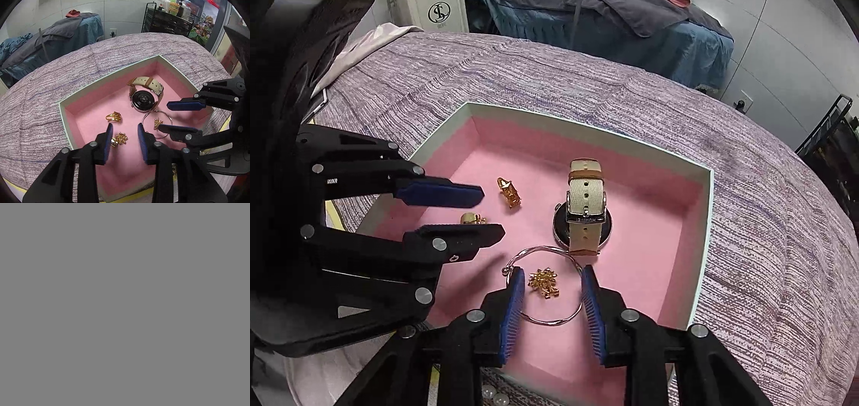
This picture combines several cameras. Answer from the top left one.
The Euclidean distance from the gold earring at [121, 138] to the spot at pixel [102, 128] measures 3.5 cm.
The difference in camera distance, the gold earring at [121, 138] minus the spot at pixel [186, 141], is 6.0 cm.
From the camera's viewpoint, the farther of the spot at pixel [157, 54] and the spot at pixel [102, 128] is the spot at pixel [157, 54].
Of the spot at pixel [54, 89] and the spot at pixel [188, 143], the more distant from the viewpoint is the spot at pixel [54, 89].
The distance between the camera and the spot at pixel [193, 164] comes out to 4.8 cm.
